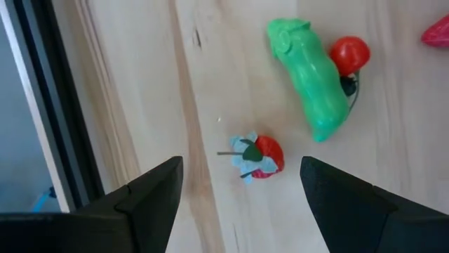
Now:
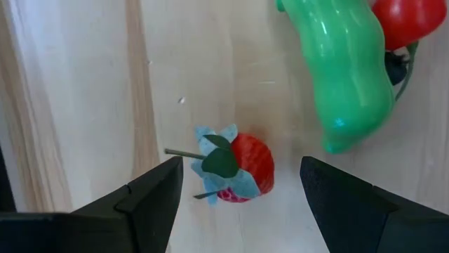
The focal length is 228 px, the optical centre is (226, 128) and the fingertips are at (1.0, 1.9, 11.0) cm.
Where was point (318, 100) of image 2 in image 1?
[305, 111]
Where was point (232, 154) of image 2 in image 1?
[257, 148]
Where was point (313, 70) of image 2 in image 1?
[300, 93]
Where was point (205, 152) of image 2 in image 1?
[240, 150]
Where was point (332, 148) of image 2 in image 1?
[318, 139]
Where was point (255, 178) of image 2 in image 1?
[274, 160]
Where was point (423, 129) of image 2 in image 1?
[373, 120]
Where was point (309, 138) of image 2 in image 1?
[303, 133]
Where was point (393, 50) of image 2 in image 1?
[346, 74]
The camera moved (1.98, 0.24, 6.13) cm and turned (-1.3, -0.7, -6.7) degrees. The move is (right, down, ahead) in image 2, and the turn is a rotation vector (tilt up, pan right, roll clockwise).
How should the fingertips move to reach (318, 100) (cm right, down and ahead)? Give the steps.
Same point in image 1: (305, 111)
Lens distortion: small
Corrected for the turn = (305, 111) rotated by (1.3, 0.7, 6.7) degrees = (310, 115)
Disparity in y = 115 − 100 = 15 px
Pixels from centre = 115 − 128 = -13 px
Depth = (focal length × move down − pixels from centre × move ahead) ÷ disparity = (228 × 0.24 − (-13) × 6.13) ÷ 15 = (54.72 − (-79.69)) ÷ 15 = 134.41 ÷ 15 = 9.0 cm
Right of the camera = (x − centre x) × depth ÷ focal length = (318 − 226) × 9.0 ÷ 228 = 3.6 cm
Down from the camera = (y − centre y) × depth ÷ focal length = (100 − 128) × 9.0 ÷ 228 = -1.1 cm
From the fingertips = (right, down, depth) − fingertips = (3.6, -1.1, 9.0) − (1.0, 1.9, 11.0) = (2.6, -3.0, -2.0) cm
Between the fingers? no
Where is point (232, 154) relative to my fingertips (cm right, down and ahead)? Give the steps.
Same point in image 1: (257, 148)
Lens distortion: small
Corrected for the turn = (257, 148) rotated by (1.3, 0.7, 6.7) degrees = (258, 146)
Disparity in x = 258 − 232 = 26 px
Pixels from centre = 258 − 226 = 32 px
Depth = (focal length × move right − pixels from centre × move ahead) ÷ disparity = (228 × 1.98 − 32 × 6.13) ÷ 26 = (451.44 − 196.16) ÷ 26 = 255.28 ÷ 26 = 9.8 cm
Right of the camera = (x − centre x) × depth ÷ focal length = (232 − 226) × 9.8 ÷ 228 = 0.3 cm
Down from the camera = (y − centre y) × depth ÷ focal length = (154 − 128) × 9.8 ÷ 228 = 1.1 cm
From the fingertips = (right, down, depth) − fingertips = (0.3, 1.1, 9.8) − (1.0, 1.9, 11.0) = (-0.7, -0.8, -1.2) cm
Between the fingers? maybe
